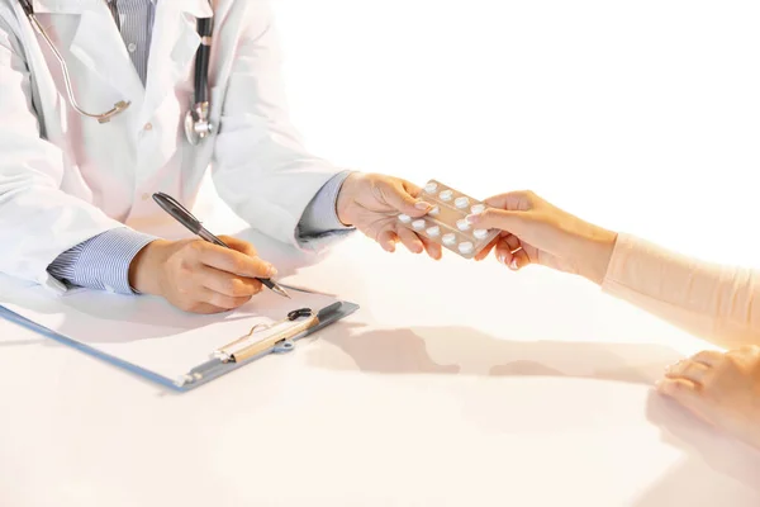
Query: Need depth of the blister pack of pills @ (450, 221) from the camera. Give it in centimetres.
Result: It's 104.8 cm away.
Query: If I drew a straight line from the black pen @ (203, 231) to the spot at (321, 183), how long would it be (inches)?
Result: Just about 6.6 in.
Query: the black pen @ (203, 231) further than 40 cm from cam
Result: yes
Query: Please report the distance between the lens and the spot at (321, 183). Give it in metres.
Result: Close to 1.171 m.
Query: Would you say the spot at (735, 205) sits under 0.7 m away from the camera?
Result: no
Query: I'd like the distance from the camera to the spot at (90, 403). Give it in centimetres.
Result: I'd say 87.5 cm.
